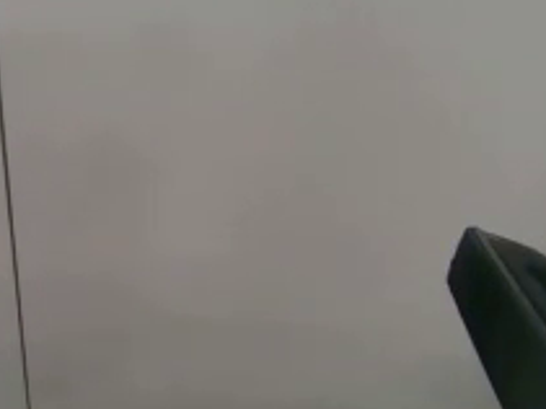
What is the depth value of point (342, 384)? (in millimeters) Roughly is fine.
671 mm
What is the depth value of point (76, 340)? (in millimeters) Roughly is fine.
613 mm
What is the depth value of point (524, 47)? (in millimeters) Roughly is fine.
516 mm
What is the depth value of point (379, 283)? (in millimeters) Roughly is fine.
610 mm
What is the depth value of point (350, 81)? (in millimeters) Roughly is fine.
516 mm
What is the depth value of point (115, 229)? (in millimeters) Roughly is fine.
558 mm
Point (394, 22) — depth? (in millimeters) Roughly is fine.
499 mm
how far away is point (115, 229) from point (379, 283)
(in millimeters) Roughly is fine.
187 mm
